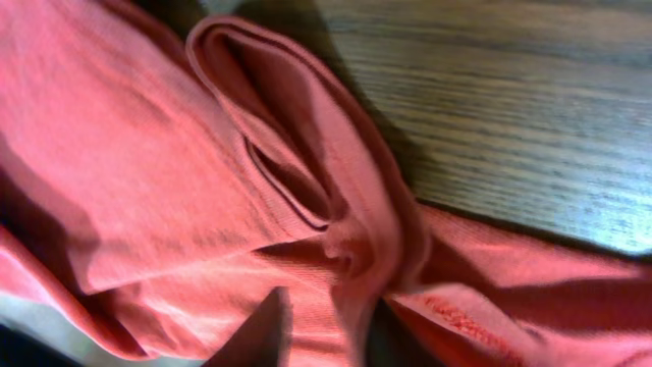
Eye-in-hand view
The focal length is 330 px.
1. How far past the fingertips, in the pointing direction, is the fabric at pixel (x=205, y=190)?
approximately 1.9 cm
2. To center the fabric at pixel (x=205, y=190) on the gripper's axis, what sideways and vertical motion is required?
left: 3.6 cm; up: 2.7 cm
